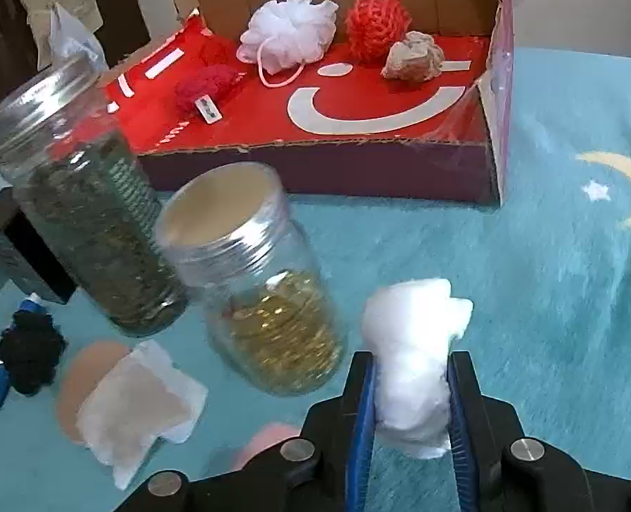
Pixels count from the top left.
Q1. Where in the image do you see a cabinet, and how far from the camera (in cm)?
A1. can't see any cabinet

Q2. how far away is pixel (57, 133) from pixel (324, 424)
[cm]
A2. 13.6 centimetres

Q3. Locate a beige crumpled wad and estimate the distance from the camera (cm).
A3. (413, 57), 27.5 centimetres

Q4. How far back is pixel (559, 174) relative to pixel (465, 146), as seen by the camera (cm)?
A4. 3.2 centimetres

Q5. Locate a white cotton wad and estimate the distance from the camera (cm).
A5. (415, 348), 10.9 centimetres

